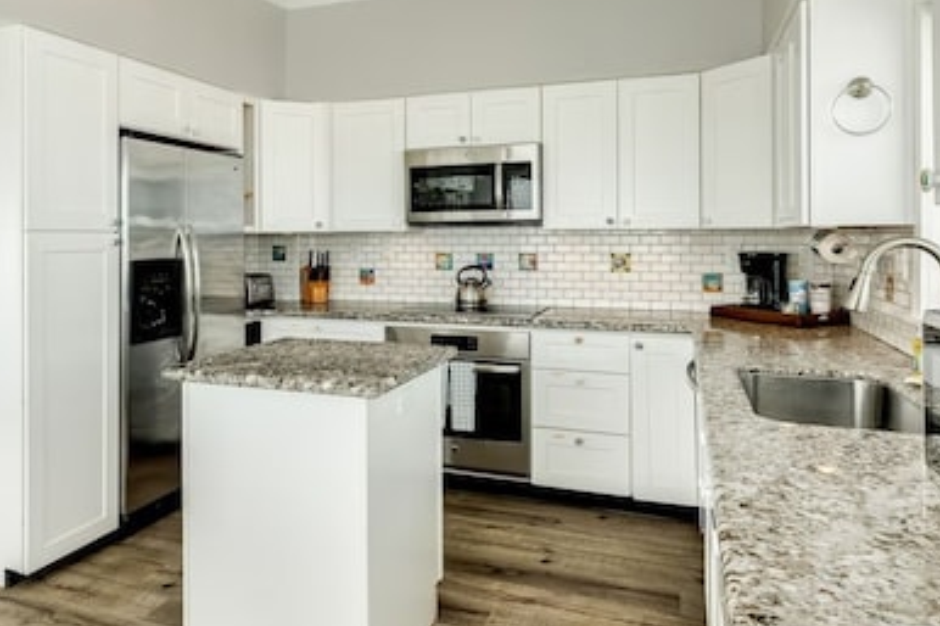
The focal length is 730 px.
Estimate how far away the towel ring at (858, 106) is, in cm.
243.2
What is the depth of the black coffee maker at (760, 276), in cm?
369.5
